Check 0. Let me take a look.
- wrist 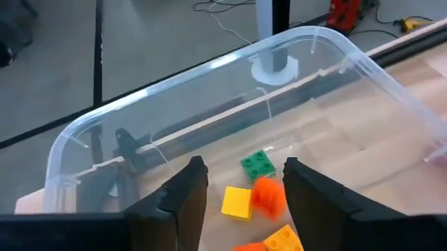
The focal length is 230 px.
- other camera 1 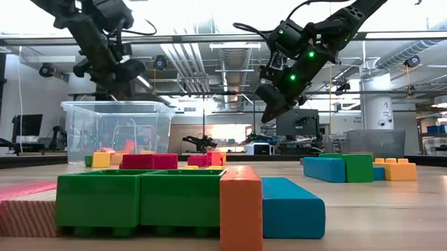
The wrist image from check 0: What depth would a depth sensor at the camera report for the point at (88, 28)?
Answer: 2.28m.
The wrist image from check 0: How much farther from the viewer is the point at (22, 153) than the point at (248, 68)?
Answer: 1.40m.
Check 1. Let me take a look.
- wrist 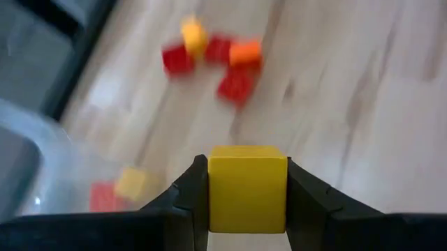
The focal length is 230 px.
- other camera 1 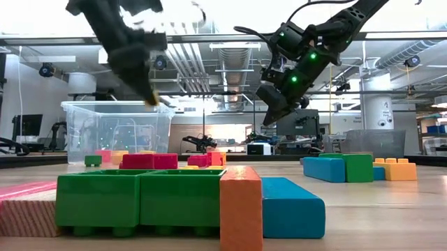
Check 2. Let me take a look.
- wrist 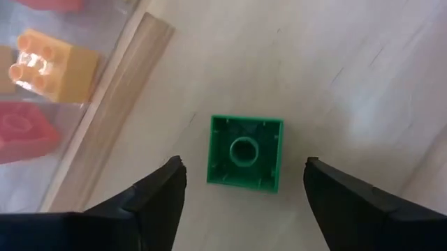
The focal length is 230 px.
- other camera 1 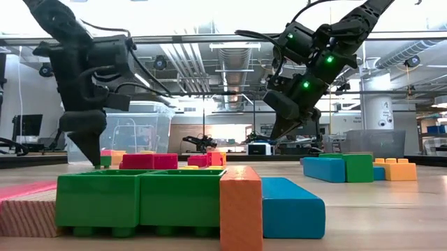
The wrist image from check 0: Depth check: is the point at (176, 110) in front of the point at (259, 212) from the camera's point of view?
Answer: Yes.
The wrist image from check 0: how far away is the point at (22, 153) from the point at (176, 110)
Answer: 1.98m.
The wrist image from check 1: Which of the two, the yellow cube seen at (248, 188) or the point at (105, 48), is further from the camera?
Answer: The point at (105, 48).
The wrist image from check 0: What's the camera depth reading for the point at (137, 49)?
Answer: 1.92m.
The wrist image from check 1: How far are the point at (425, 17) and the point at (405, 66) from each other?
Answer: 0.06m.
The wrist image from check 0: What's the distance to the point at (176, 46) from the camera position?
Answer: 1.82m.
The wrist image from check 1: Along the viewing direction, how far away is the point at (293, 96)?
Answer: 0.24m.
